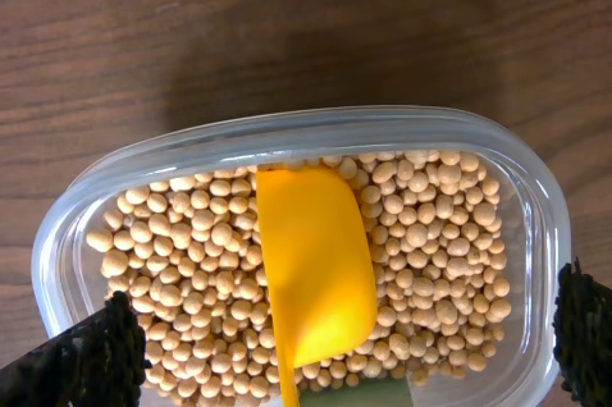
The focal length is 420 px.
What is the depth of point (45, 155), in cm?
18.4
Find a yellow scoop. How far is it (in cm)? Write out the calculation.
Position in the image: (314, 238)
Edge pixels: (269, 290), (373, 276)
Span in pixels = sqrt((373 - 269)**2 + (290 - 276)**2) = 105 px
True span ~ 3.3 cm
Depth = focal length * true span / span in pixels = 420 * 3.3 / 105 = 13.2 cm
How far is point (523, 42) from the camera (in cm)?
17.6
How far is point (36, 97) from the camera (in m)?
0.177
